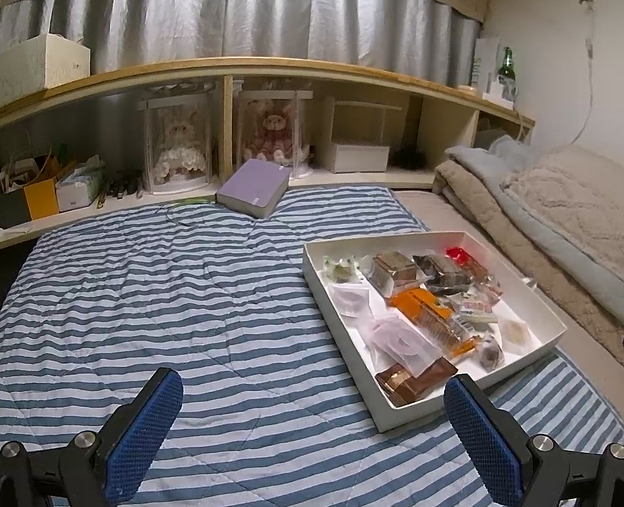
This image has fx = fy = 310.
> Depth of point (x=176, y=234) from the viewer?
It's roughly 48.2 centimeters from the lens.
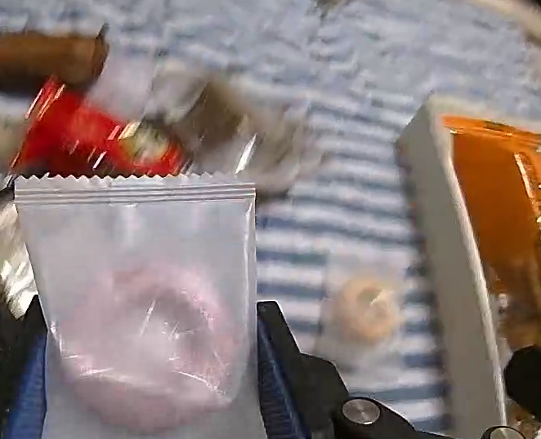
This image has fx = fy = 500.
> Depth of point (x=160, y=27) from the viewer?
It's roughly 34.3 centimeters from the lens.
